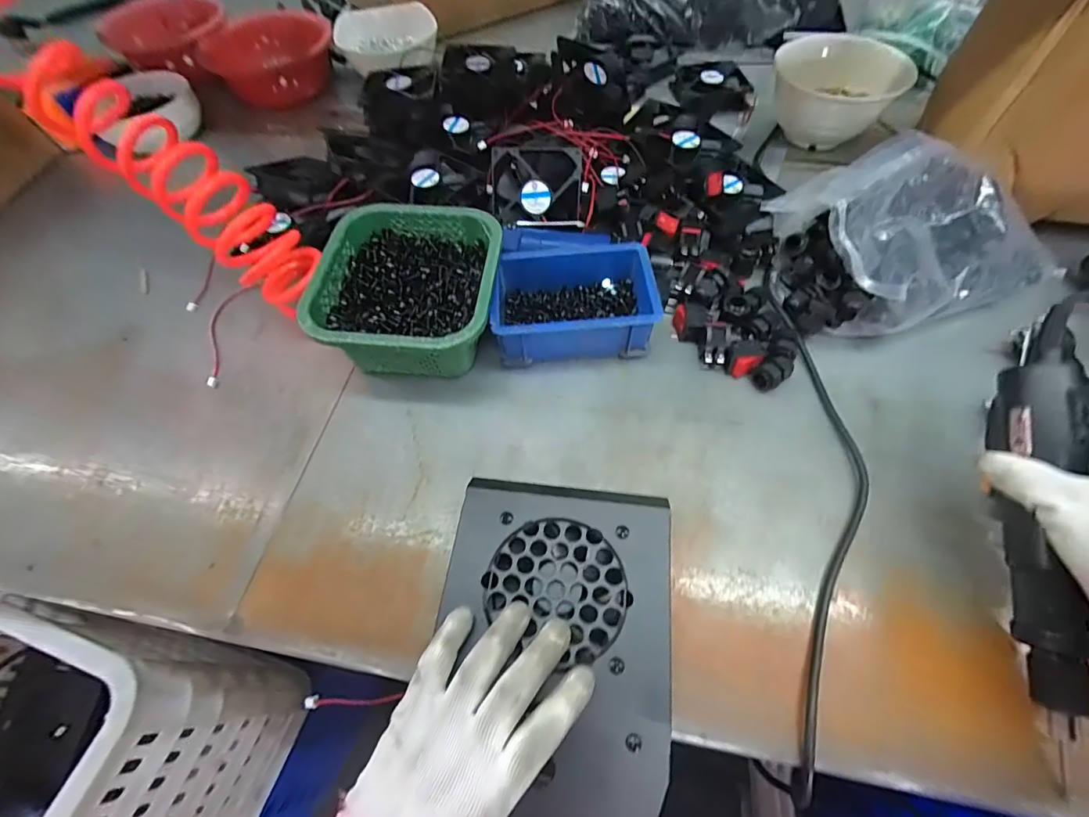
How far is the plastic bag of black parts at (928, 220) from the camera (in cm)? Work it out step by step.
Endpoints: (830, 333), (1031, 229)
True size ~ 19.9 cm
Size in the image = sqrt((1031 - 830)**2 + (333 - 229)**2) = 226 px
Focal length ~ 460 px
Depth = focal length * true size / size in the image = 460 * 19.9 / 226 = 40.5 cm
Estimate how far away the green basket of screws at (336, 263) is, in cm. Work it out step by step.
Endpoints: (301, 299), (491, 298)
True size ~ 17.6 cm
Size in the image = sqrt((491 - 301)**2 + (299 - 298)**2) = 190 px
Depth = focal length * true size / size in the image = 460 * 17.6 / 190 = 42.6 cm
